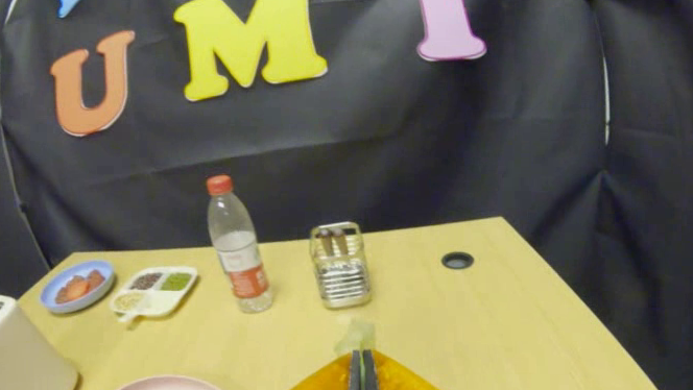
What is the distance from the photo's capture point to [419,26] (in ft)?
2.23

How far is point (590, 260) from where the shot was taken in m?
0.76

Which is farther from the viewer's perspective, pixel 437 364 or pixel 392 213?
pixel 392 213

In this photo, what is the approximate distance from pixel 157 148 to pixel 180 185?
5.12 inches

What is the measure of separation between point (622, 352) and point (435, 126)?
2.206 ft

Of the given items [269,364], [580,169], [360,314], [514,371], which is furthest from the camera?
[580,169]

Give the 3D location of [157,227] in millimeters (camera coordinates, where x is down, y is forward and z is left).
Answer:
(100, 832, 534)

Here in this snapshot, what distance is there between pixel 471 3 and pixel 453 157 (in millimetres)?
460

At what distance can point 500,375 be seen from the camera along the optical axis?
0.980 feet

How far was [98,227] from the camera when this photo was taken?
811 mm

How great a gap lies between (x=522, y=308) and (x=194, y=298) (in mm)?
535

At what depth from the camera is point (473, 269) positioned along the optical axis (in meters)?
0.53

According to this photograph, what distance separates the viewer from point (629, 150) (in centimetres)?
57.9

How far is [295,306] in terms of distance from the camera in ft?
1.62

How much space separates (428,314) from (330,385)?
14.63 inches

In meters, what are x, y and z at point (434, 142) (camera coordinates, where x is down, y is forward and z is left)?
(-0.148, 0.789, -0.212)

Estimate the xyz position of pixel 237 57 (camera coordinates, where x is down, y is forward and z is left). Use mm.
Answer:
(-382, 724, 271)

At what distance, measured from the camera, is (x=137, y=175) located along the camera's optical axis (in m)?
0.79

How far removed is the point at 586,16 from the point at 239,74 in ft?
2.93

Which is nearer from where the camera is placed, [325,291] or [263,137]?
[325,291]

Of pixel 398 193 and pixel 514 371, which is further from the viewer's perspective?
pixel 398 193

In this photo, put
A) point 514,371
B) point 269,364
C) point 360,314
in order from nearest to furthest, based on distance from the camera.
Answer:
1. point 514,371
2. point 269,364
3. point 360,314

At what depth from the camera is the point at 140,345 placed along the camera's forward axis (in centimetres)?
39.5
